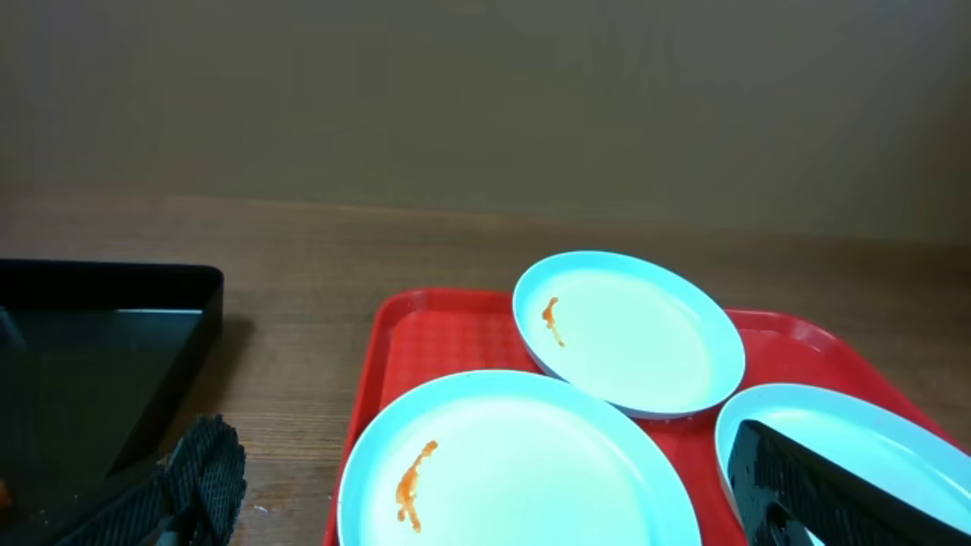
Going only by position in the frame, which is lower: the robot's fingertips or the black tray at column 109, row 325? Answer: the robot's fingertips
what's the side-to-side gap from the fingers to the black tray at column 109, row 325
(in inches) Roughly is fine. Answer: 11 in to the left
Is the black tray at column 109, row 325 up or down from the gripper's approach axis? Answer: down
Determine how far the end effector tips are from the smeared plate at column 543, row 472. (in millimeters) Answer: approx. 216 mm
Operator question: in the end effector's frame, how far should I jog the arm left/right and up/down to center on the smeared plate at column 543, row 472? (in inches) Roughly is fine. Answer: 1 in to the right, 6 in down
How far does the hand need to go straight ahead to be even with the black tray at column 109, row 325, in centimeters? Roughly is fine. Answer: approx. 24 cm
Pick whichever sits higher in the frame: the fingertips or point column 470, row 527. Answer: the fingertips
